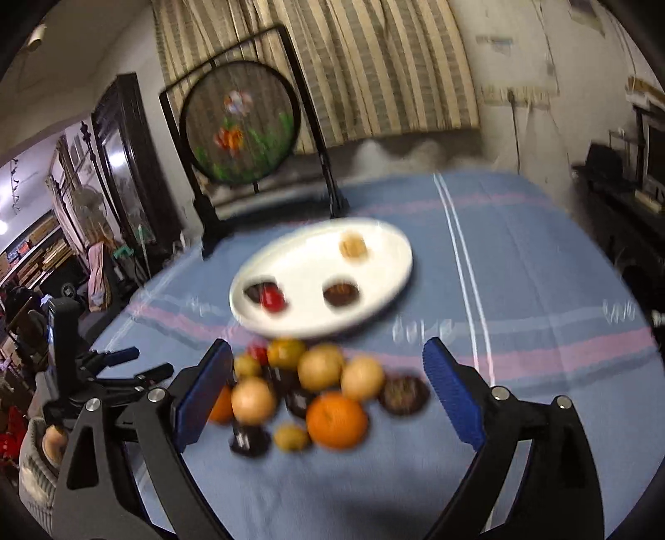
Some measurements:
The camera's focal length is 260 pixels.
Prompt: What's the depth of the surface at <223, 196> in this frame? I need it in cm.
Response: 59.4 cm

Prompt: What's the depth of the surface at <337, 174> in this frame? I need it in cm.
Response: 114.6 cm

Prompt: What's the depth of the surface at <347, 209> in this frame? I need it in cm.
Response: 55.3 cm

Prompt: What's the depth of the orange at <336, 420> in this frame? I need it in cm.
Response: 16.1 cm

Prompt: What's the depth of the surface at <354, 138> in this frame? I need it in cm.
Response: 98.3 cm

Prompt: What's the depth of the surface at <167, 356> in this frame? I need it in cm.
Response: 31.1 cm

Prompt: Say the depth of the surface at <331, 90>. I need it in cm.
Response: 82.9 cm

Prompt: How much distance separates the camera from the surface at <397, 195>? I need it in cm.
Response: 53.0 cm

